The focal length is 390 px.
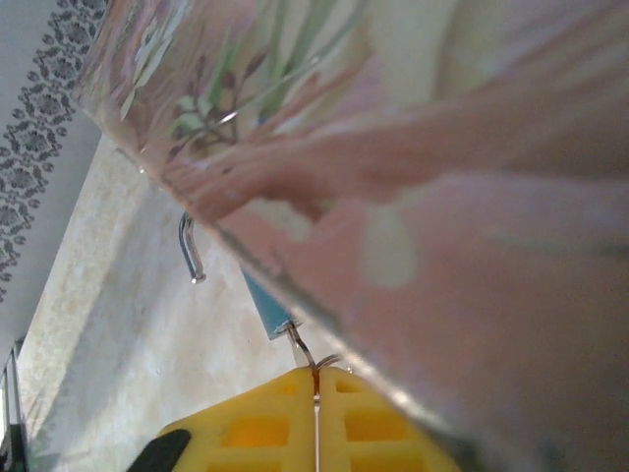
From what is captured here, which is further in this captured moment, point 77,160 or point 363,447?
point 77,160

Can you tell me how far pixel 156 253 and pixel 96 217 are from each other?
21.5 cm

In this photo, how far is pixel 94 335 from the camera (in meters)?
0.331

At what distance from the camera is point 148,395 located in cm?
22.8

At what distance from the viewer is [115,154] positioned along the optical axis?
1.525 ft

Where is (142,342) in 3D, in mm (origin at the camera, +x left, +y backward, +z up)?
(115, -257, -68)

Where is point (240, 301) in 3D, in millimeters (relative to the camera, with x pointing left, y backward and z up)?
(36, -187, -30)

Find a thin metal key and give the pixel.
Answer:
(303, 346)

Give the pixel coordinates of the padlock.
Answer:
(265,303)

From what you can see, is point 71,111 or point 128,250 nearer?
point 128,250

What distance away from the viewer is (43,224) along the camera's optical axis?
600 mm

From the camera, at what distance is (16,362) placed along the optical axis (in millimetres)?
553

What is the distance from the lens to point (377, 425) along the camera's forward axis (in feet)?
0.235

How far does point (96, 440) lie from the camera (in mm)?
265

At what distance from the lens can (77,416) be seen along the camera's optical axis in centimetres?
30.5

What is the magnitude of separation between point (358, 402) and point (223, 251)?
15.3 cm

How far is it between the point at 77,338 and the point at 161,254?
173 millimetres

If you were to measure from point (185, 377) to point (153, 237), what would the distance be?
5.10 inches

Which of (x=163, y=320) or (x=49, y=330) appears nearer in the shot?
(x=163, y=320)
